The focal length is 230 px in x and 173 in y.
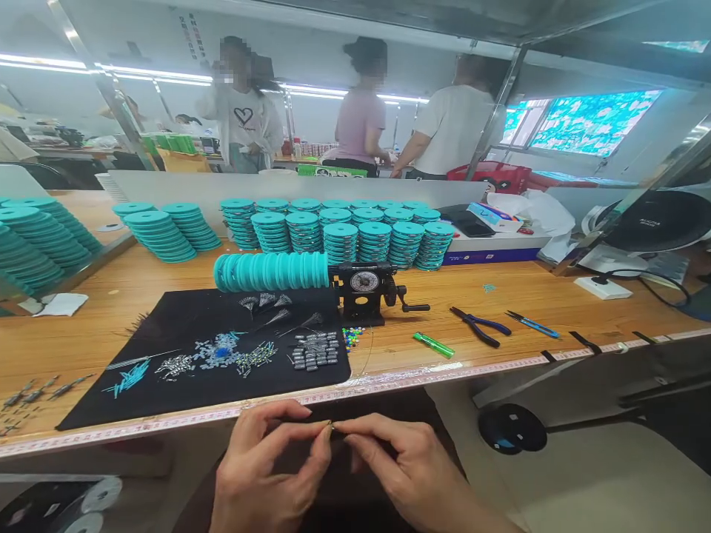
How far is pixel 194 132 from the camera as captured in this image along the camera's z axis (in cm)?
208.1

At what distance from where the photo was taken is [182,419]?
1.063 feet

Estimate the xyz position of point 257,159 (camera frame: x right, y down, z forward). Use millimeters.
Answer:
(-713, -1040, 1734)

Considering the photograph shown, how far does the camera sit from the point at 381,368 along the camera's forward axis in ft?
1.280

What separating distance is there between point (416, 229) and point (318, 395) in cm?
48.0

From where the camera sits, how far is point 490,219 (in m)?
0.650

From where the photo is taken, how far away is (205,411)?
331 millimetres

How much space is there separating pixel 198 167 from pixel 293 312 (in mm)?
789

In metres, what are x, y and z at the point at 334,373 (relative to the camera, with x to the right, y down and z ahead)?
(-0.032, 0.224, 0.376)

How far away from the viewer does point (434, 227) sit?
58.0 centimetres

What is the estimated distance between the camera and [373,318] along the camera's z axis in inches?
18.61

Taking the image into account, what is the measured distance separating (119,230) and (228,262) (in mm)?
696

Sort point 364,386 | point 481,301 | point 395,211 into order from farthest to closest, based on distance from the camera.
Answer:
point 395,211 → point 481,301 → point 364,386

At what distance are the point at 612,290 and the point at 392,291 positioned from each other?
0.647 meters

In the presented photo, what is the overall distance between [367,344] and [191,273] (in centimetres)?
49.5

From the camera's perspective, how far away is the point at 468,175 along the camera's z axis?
3.297 feet

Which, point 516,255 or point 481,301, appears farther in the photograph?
point 516,255

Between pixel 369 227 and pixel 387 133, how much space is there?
3.093 m

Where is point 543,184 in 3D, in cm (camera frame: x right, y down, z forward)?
(99.8, -57.9, 115.5)

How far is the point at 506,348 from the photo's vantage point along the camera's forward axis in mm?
430

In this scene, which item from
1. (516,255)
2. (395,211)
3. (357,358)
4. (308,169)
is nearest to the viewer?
(357,358)

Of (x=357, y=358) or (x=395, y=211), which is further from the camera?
(x=395, y=211)
